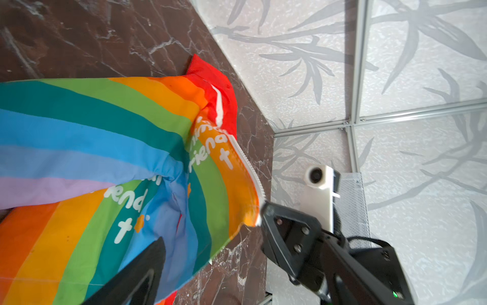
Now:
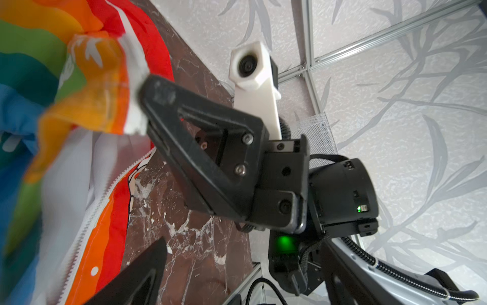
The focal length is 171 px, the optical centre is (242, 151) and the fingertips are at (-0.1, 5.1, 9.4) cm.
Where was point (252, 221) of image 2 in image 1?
[299, 280]
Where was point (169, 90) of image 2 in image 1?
[271, 208]
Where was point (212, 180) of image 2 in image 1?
[282, 252]
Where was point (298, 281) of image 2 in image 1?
out of view
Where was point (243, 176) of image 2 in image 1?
[298, 252]
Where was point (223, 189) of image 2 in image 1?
[287, 258]
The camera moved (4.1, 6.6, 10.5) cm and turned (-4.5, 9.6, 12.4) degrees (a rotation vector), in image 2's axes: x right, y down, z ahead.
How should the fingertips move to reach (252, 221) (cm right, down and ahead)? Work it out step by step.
In image 1: (299, 280)
Lens distortion: small, but non-square pixels can throw off triangulation
Depth ~ 10.1 cm
Right of the camera ~ 0.6 cm
Down from the camera ~ 3.8 cm
Offset = (right, down, depth) - fingertips = (0.6, 3.8, 10.1) - (-0.1, 5.1, 9.4) = (0.7, -1.3, 0.7) cm
Between the fingers? maybe
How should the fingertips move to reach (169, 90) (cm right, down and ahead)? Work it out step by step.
In image 1: (271, 208)
Lens distortion: small, but non-square pixels can throw off triangulation
Depth ~ 7.4 cm
Right of the camera ~ -3.2 cm
Down from the camera ~ -2.5 cm
Offset = (right, down, depth) - fingertips = (-3.2, -2.5, 7.4) - (-0.1, 5.1, 9.4) = (-3.1, -7.6, -2.0) cm
Between the fingers? no
